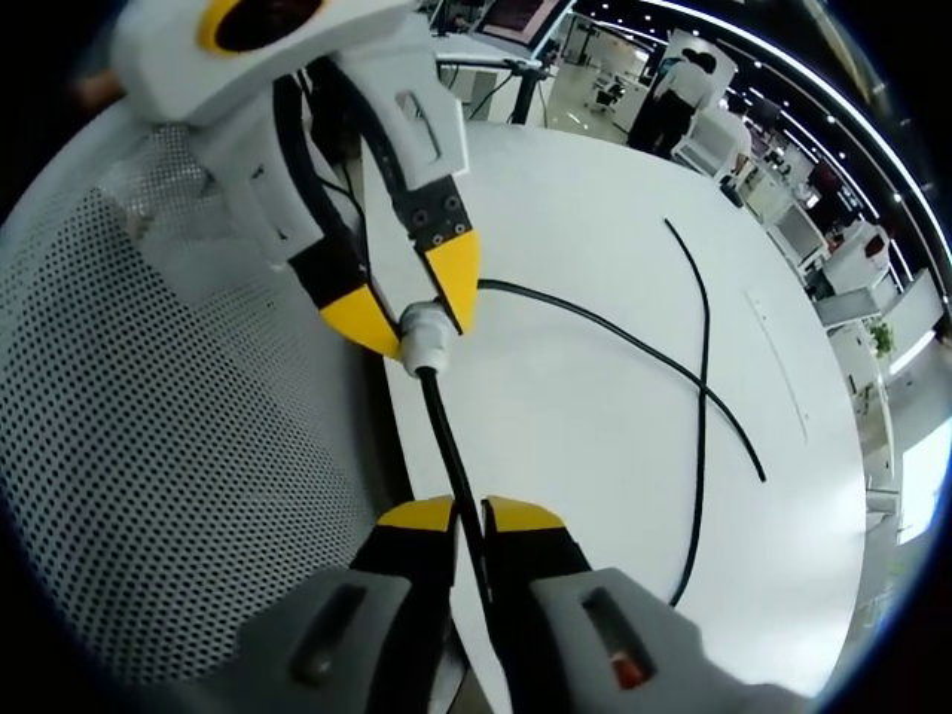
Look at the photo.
(1) width check, the gland vs 0.9cm: is it wider
Solution: Yes
(2) Need depth of the gland from the camera. In centimeters, please.
Solution: 12.2cm
